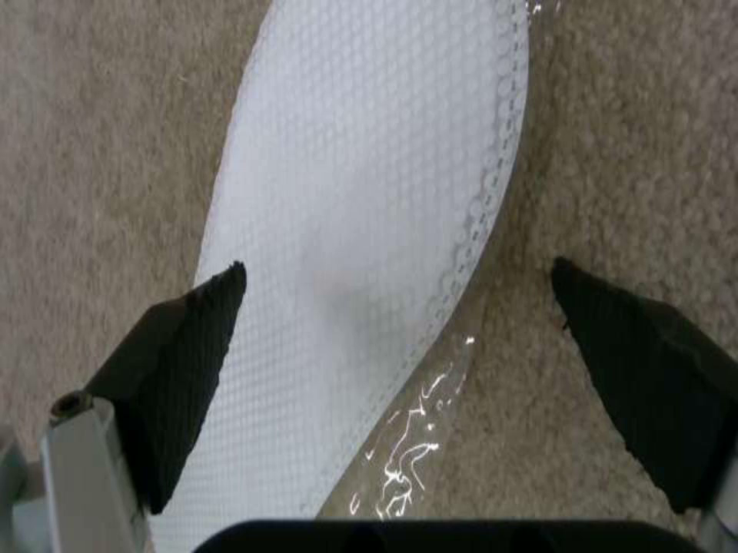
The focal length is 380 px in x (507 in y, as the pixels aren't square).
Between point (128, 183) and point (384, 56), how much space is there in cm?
18.0

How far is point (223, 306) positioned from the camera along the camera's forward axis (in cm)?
11.0

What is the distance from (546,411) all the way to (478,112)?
0.070m

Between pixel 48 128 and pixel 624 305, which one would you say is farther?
pixel 48 128

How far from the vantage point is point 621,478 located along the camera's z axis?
0.344 feet

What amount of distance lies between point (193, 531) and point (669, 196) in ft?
0.680

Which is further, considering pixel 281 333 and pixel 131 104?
pixel 131 104

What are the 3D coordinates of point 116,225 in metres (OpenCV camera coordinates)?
(-0.153, -0.023, 0.225)

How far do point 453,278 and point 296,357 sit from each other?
62 mm

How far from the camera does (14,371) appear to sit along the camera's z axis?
285mm

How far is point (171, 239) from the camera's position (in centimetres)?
20.1

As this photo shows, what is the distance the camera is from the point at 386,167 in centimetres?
11.6

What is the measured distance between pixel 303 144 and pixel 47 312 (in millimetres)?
251

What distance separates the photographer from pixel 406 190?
11.3cm

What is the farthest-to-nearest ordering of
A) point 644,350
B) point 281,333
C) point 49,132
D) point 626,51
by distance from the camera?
1. point 49,132
2. point 281,333
3. point 626,51
4. point 644,350

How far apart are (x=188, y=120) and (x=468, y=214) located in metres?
0.159

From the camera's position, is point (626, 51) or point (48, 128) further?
point (48, 128)

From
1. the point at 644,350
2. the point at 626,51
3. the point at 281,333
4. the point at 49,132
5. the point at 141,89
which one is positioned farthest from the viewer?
the point at 49,132

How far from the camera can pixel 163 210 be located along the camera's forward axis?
20.4cm

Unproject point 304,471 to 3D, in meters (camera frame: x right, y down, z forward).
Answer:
(-0.023, 0.053, 0.135)

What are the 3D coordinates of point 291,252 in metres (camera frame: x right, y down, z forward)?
(-0.028, -0.007, 0.137)

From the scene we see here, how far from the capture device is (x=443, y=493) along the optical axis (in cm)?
12.8

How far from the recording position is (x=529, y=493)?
4.54 inches
